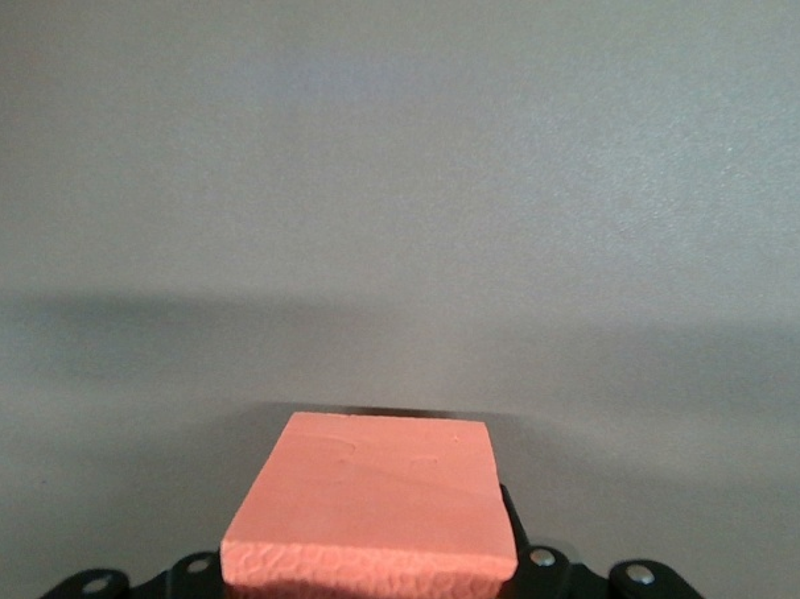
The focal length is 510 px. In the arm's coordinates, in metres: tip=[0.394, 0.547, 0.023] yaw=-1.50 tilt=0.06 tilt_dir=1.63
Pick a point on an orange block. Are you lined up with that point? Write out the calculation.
Orange block: pixel (368, 527)
Spot straight below the gripper: (391, 475)
Offset right in the picture ≈ 0.004 m
Offset up in the picture ≈ 0.023 m (measured in the arm's xy plane; from this camera angle, the point appears below the landing spot)
Picture right, in the arm's axes = (cos(yaw), sin(yaw)) = (cos(-1.50), sin(-1.50)) = (0.071, -0.997)
Picture up, in the arm's axes = (-sin(yaw), cos(yaw)) = (0.997, 0.071)
Move = offset right × picture right + offset up × picture up = 0.004 × (0.071, -0.997) + 0.023 × (0.997, 0.071) = (0.023, -0.002) m
Goal = tip + move = (0.394, 0.547) + (0.023, -0.002) = (0.417, 0.545) m
Length of the move = √(0.023² + (-0.002)²) = 0.023 m
Lined up (within 0.02 m)? 0.023 ≥ 0.02, so no
